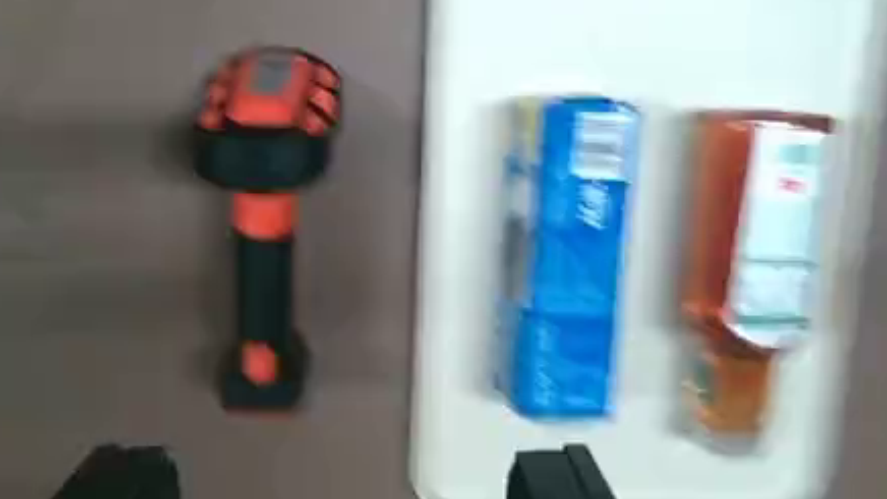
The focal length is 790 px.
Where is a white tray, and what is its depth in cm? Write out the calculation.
Position in the image: (654, 487)
Edges: (418, 207), (865, 229)
Span in pixels = sqrt((865 - 418)^2 + (229 - 207)^2) = 448 px
Real span: about 27.6 cm
Distance = focal length * real span / span in pixels = 790 * 27.6 / 448 = 48.7 cm
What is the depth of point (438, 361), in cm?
49.1
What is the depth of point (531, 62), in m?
0.46
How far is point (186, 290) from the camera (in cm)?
47.9
